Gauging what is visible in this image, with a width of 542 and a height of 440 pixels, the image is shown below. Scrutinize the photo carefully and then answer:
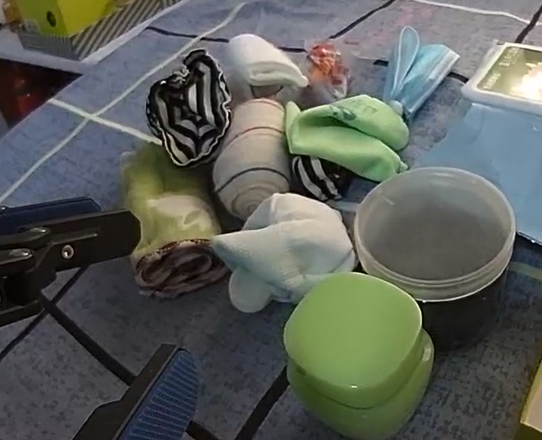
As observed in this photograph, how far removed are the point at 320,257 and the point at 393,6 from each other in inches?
14.98

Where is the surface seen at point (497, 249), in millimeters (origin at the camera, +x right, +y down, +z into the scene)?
(91, 12, 190)

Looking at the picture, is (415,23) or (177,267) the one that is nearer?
(177,267)

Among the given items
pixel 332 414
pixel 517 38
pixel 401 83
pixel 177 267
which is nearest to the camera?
pixel 332 414

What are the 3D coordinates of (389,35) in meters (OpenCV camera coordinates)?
(0.110, -0.179, 0.458)

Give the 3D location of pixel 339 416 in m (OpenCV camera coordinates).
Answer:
(0.024, 0.075, 0.182)

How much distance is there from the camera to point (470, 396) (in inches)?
8.03

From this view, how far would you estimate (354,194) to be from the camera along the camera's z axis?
31.2 centimetres

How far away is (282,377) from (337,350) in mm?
69

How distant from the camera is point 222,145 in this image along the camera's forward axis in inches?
12.44

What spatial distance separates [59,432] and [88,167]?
234mm

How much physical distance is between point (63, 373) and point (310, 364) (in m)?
0.168

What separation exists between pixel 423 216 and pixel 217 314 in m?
0.125

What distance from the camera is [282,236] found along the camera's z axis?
24.2 centimetres

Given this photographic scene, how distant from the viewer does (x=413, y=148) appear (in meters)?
0.328

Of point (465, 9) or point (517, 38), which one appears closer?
point (517, 38)

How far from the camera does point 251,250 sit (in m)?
0.241

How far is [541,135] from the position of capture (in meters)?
0.220

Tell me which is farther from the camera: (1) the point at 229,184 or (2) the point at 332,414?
(1) the point at 229,184

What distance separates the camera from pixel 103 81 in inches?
20.72

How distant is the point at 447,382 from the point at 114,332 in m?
0.185

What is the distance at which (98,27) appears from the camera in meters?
0.613

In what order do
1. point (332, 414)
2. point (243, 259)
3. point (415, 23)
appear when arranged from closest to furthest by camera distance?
point (332, 414), point (243, 259), point (415, 23)
